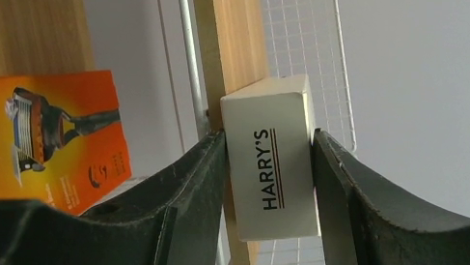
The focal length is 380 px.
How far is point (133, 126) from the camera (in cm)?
42.9
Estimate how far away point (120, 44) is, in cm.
41.7
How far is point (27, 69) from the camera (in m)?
0.268
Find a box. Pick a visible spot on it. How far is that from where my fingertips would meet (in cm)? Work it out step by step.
Where the fingertips would meet: at (268, 138), depth ≈ 14.9 cm
Box: at (267, 115), depth ≈ 13.7 cm
Ahead = object depth - fingertip depth = 13.7 - 14.9 = -1.2 cm
Right of the fingertips ≈ 0.0 cm
Down from the fingertips ≈ -1.0 cm
Distance = √(ahead² + right² + down²) = √((-1.2)² + 0.0² + (-1.0)²) = 1.6 cm
